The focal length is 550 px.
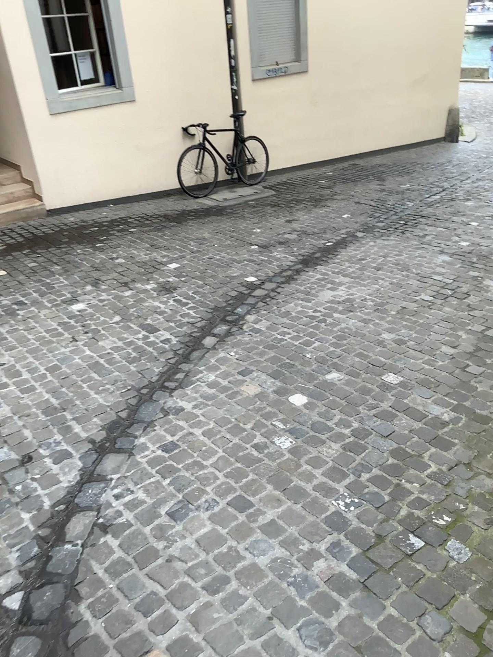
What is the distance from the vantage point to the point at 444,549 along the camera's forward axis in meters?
1.89

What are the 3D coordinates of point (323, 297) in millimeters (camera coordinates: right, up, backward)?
(592, 179, -4141)

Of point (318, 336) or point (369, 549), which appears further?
point (318, 336)

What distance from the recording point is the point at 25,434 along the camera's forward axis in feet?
8.90

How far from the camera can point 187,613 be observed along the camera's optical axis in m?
1.73

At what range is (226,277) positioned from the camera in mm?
4598

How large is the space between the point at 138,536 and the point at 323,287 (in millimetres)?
2710

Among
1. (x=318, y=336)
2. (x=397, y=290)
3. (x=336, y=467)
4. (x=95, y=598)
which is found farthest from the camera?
(x=397, y=290)

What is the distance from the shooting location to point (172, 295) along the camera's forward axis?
4305 millimetres

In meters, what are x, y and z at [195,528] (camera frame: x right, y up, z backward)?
(-0.19, -0.79, -2.07)

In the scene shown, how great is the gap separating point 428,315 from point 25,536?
110 inches

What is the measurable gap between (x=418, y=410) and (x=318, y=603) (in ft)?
4.13

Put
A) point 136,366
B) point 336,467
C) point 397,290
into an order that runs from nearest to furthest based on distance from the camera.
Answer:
point 336,467 < point 136,366 < point 397,290

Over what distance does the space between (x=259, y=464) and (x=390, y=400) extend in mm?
838

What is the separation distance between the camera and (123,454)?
2.54 metres

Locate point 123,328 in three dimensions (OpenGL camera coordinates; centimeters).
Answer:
(-85, -5, -380)

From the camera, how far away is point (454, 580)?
1.78 metres

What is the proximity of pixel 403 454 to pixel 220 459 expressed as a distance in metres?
0.81

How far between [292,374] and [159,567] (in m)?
1.45

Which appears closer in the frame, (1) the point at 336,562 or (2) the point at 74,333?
(1) the point at 336,562

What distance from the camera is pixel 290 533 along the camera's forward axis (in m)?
2.01

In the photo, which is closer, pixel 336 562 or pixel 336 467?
pixel 336 562

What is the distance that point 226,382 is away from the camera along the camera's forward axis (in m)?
3.10
